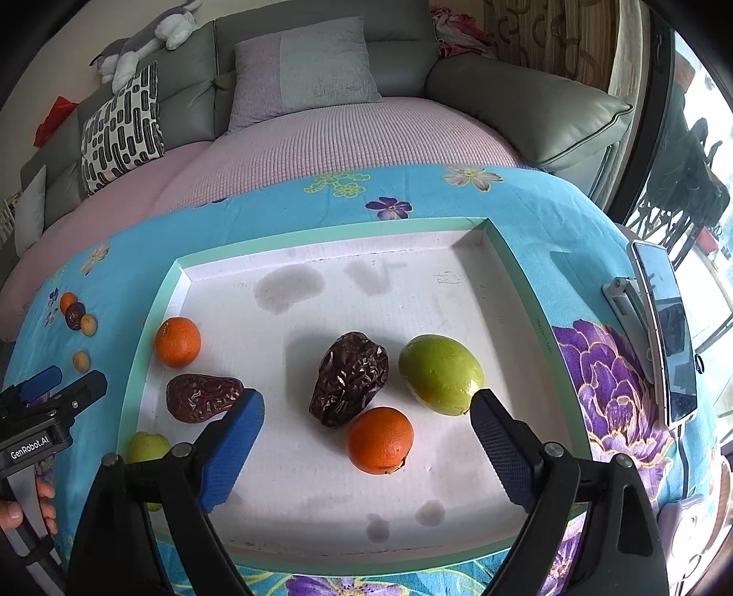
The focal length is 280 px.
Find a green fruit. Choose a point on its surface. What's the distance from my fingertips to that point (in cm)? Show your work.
Where the fingertips would meet: pixel (367, 392), depth ≈ 12.9 cm
Green fruit: pixel (444, 375), depth ≈ 13.3 cm
Forward = object depth - fingertip depth = 13.3 - 12.9 = 0.4 cm
Right of the fingertips ≈ 3.8 cm
Down from the fingertips ≈ -0.7 cm
Distance = √(forward² + right² + down²) = √(0.4² + 3.8² + (-0.7)²) = 3.9 cm
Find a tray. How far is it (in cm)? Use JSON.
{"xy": [268, 305], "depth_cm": 21.2}
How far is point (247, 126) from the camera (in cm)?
55.3
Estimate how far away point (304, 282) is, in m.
0.223
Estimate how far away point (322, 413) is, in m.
0.143
